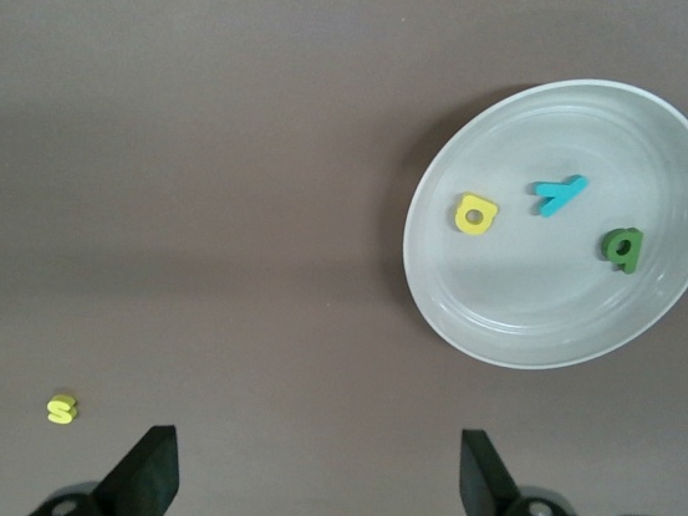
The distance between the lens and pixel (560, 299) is 34.7 centimetres.
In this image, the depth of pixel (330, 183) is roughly 32.3 centimetres.
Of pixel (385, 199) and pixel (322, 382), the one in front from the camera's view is pixel (385, 199).
